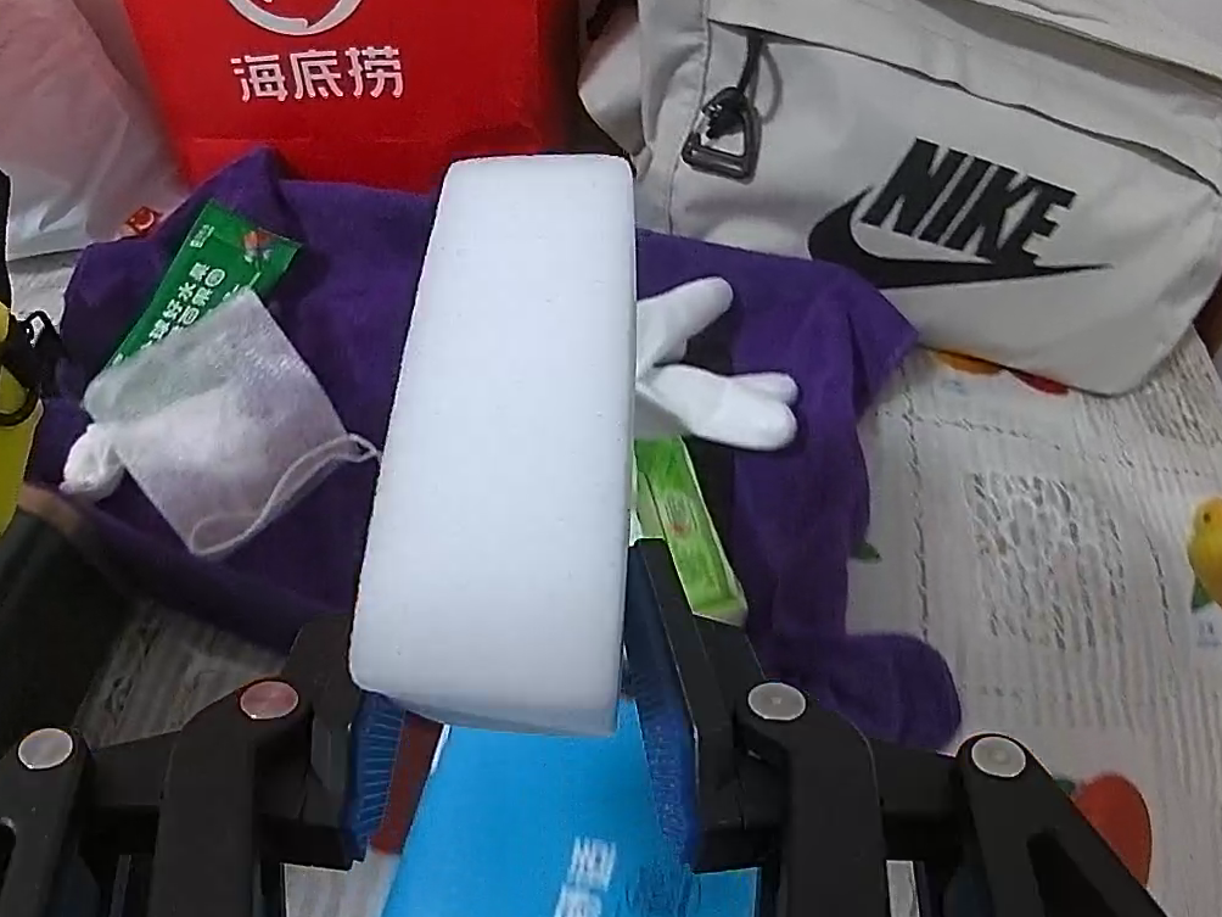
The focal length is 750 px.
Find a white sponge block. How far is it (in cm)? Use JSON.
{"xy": [497, 542], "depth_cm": 8.4}
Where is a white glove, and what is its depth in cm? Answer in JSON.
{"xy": [679, 400], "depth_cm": 27.9}
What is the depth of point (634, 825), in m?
0.144
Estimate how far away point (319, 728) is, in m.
0.073
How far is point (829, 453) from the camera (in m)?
0.250
